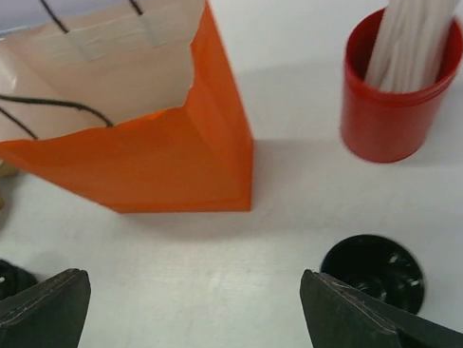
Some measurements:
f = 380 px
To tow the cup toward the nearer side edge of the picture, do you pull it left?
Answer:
no
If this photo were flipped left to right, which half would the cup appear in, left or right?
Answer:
left
